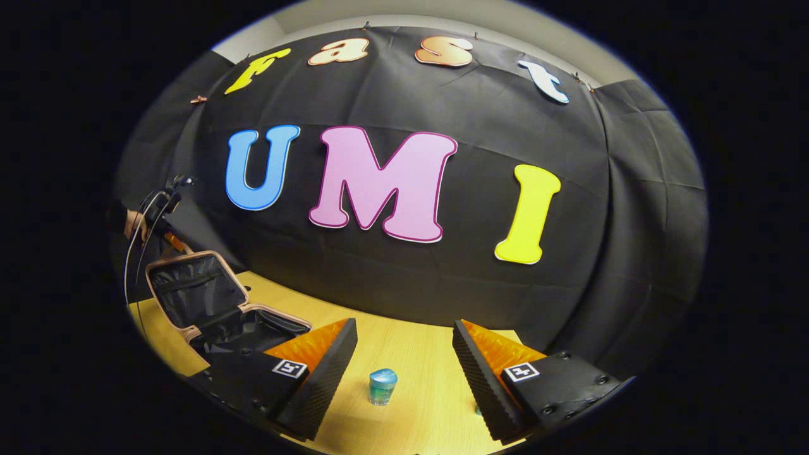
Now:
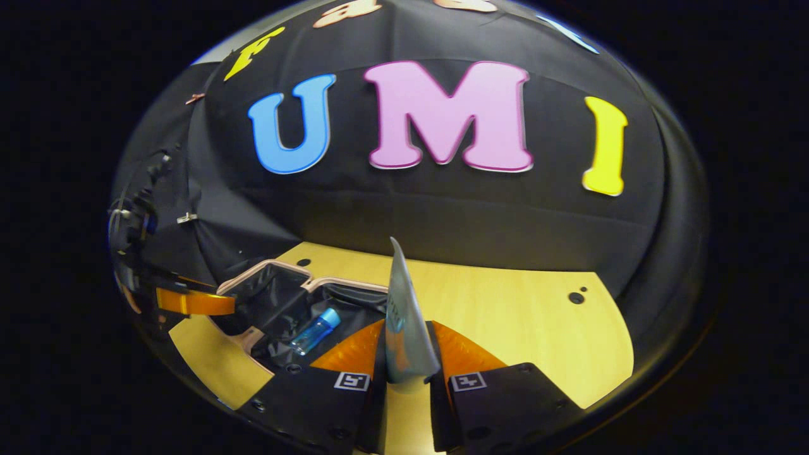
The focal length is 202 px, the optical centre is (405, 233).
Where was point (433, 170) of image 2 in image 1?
[356, 233]
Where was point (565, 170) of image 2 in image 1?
[478, 240]
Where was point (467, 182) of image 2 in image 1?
[383, 247]
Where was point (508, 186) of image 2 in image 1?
[419, 252]
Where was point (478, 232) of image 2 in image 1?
[391, 289]
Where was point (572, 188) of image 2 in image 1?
[483, 257]
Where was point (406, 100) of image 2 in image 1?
[346, 167]
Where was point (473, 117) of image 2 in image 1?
[395, 190]
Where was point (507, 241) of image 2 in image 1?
[418, 300]
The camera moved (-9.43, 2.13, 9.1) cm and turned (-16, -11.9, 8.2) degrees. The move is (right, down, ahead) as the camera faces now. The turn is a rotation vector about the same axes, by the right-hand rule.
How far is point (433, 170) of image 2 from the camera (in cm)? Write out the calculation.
Same point in image 1: (356, 233)
Lens distortion: too large to triangulate
Estimated depth ≈ 43.1 cm
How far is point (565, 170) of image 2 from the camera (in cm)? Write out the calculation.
Same point in image 1: (478, 240)
Lens distortion: too large to triangulate
Estimated depth ≈ 33.9 cm
